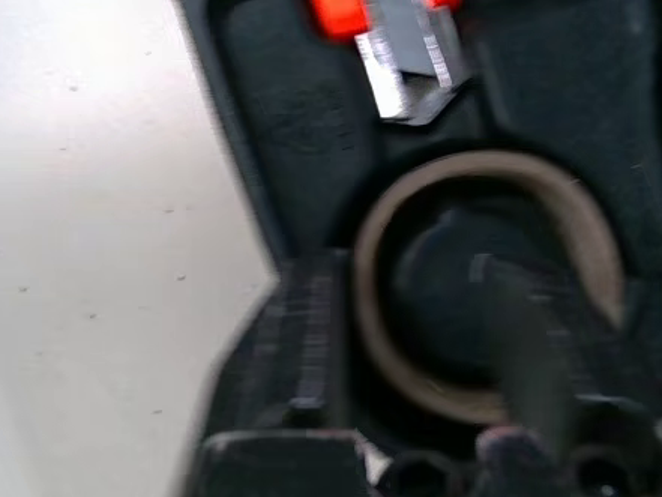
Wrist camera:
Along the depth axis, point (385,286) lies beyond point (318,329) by 33 millimeters.
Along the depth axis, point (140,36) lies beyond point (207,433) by 67 millimeters.
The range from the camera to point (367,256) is 111 millimeters.
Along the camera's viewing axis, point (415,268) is 112 millimeters out.
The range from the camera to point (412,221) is 112 millimeters.
